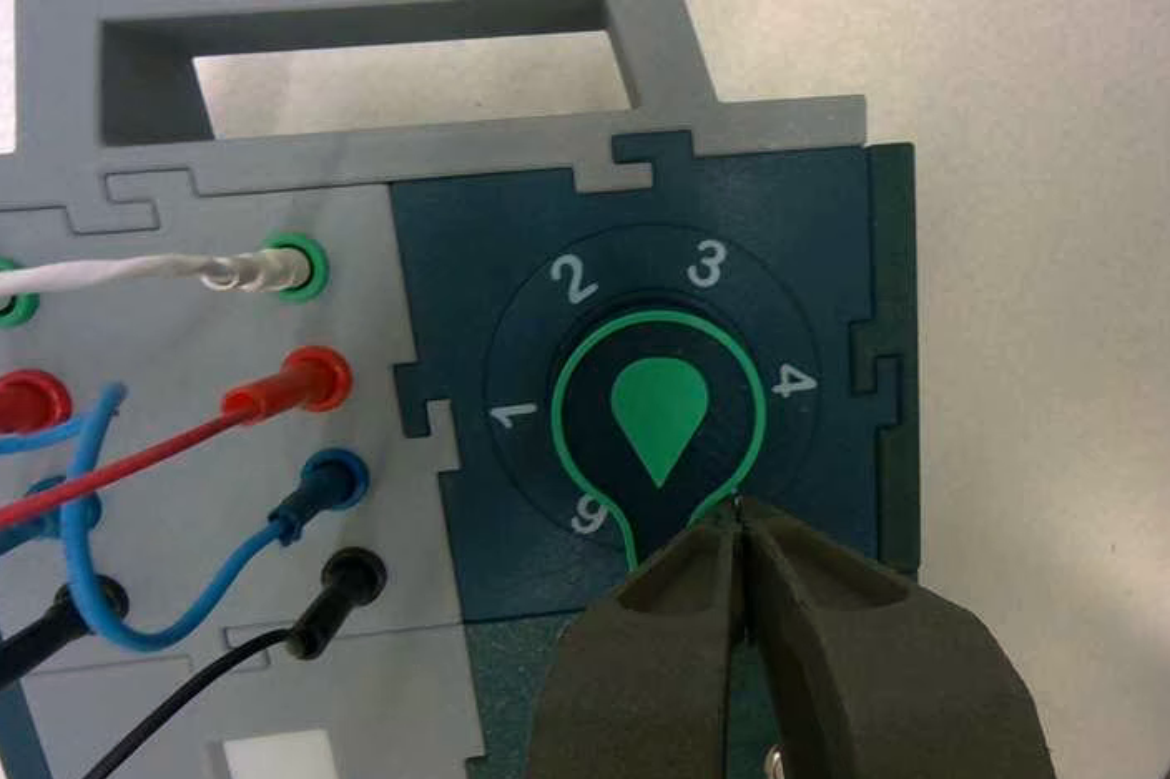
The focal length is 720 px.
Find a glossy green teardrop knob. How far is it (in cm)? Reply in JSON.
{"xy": [660, 411], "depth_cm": 14.6}
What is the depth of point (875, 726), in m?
0.070
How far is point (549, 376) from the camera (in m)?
0.159
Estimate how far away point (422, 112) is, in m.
0.228
